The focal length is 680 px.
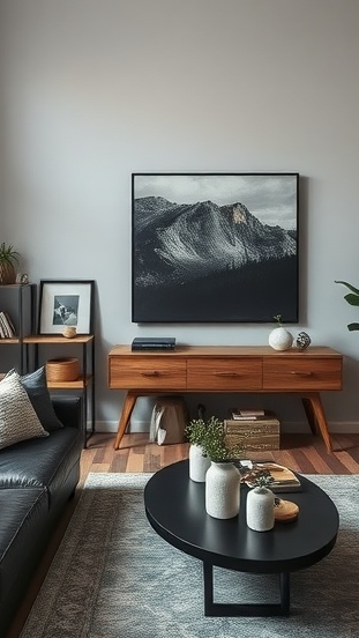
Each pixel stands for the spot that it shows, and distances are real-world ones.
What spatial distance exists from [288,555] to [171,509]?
572mm

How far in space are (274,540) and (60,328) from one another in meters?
2.95

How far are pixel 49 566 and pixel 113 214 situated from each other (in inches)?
109

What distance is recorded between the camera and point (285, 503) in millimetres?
2714

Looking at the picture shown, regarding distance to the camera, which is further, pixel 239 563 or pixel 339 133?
pixel 339 133

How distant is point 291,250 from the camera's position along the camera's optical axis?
16.5 feet

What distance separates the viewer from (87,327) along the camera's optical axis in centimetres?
506

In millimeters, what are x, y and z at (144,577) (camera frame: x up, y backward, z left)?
(-1043, -2824, 141)

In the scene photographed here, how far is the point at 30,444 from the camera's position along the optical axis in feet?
11.2

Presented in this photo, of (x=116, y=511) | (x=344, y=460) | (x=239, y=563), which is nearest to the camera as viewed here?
(x=239, y=563)

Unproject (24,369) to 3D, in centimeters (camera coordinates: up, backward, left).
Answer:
(-36, -496, 112)

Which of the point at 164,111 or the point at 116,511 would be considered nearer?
the point at 116,511

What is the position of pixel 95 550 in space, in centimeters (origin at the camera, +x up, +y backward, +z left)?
(-102, -307, 37)

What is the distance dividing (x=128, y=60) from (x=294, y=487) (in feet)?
11.2

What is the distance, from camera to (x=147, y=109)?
4.96 m

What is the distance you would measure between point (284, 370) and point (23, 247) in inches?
82.4

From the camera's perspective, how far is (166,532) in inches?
98.6

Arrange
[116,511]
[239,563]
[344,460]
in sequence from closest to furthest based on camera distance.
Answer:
[239,563], [116,511], [344,460]

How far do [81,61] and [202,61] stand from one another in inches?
35.0

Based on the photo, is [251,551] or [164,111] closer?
[251,551]

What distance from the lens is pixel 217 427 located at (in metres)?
2.76

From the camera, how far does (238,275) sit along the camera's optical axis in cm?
505

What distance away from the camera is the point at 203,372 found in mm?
4668
